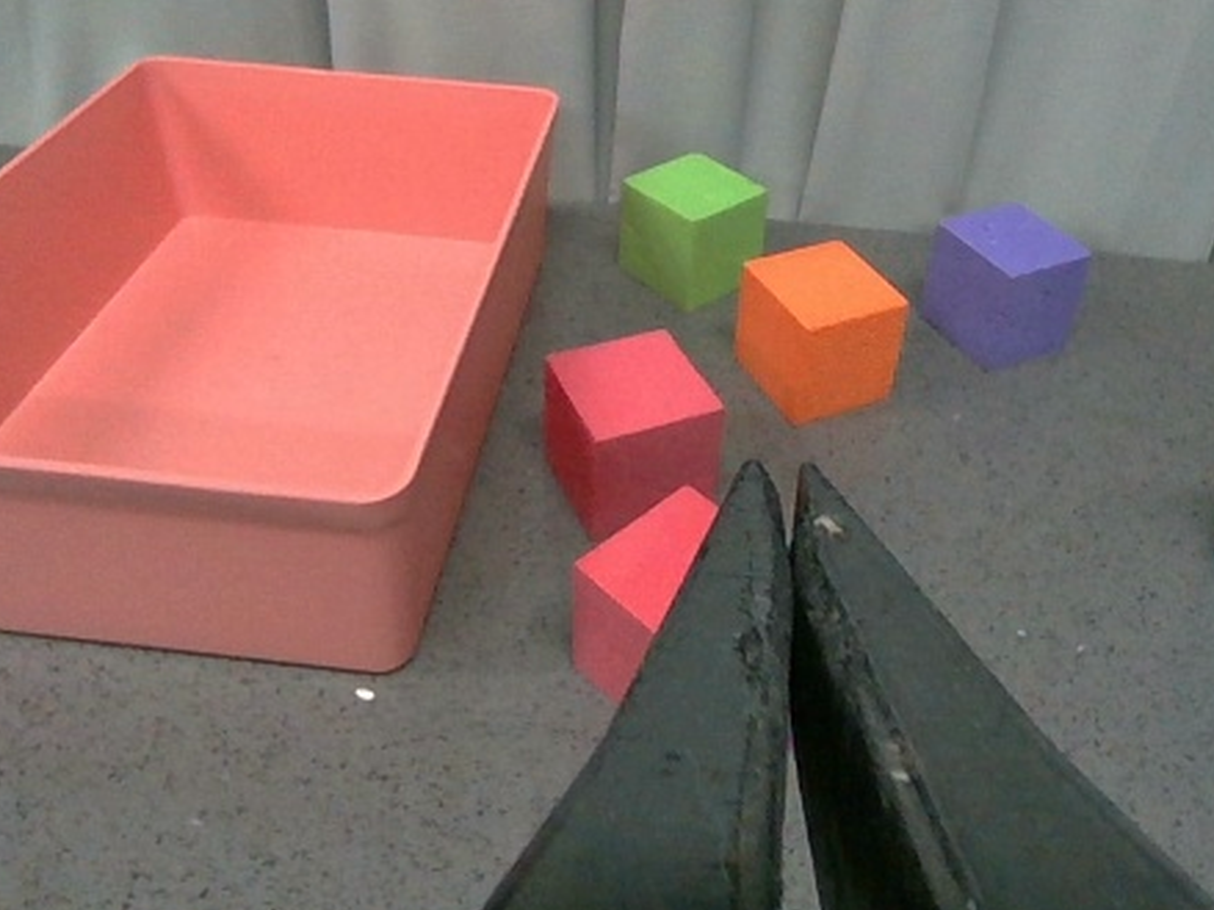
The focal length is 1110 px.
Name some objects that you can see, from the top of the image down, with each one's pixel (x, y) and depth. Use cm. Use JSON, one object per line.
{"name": "green cube", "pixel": [689, 228], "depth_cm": 60.2}
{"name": "purple cube", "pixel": [1005, 286], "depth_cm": 57.7}
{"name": "orange cube", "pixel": [819, 327], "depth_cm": 52.3}
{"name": "red cube", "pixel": [629, 421], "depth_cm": 45.4}
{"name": "red cube", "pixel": [623, 590], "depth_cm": 38.0}

